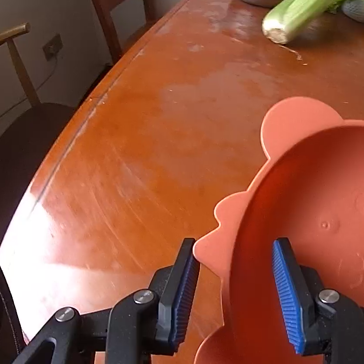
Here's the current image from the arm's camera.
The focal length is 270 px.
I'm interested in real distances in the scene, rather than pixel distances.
Tell me the distance between point x=345, y=124 and point x=78, y=7.
=> 126.6 cm
Tell me the distance between point x=33, y=281 and point x=187, y=23.
=> 36.8 cm
Tell me the distance between point x=232, y=348 and point x=55, y=270.
=> 12.6 cm
what depth is point x=147, y=92 at
=> 25.2 cm
Guess how far point x=33, y=281 is from the lens.
=> 15.7 cm
